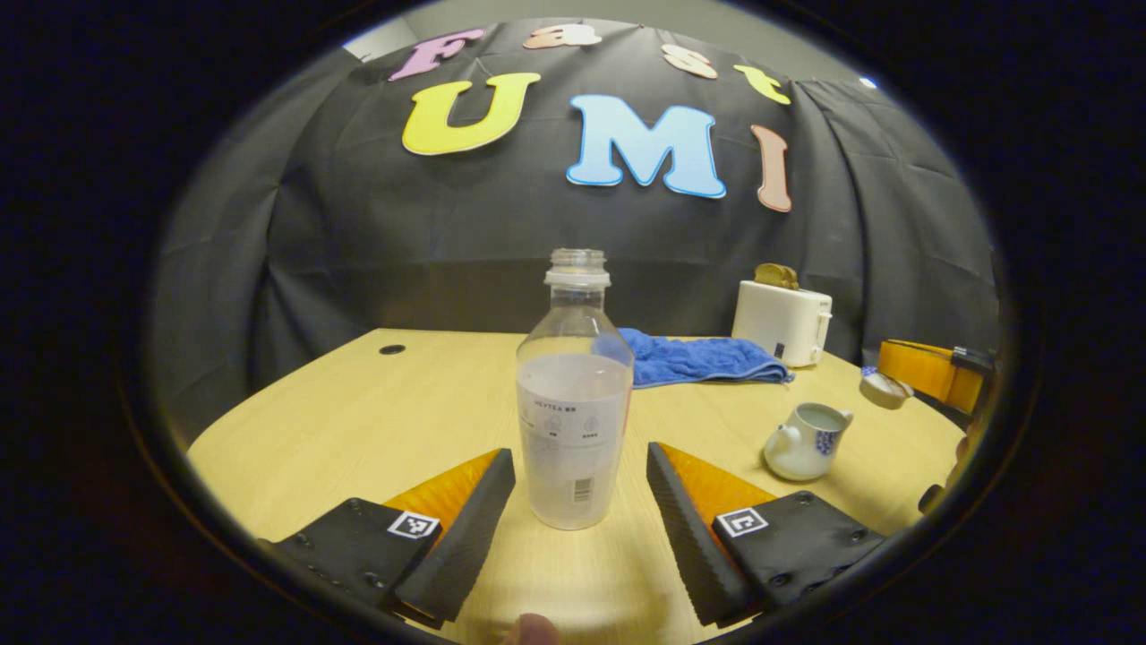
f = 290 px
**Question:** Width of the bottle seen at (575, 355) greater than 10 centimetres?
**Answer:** No.

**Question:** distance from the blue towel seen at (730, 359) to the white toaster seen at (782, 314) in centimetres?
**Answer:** About 17.2 centimetres.

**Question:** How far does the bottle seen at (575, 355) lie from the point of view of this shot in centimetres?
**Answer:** About 12.9 centimetres.

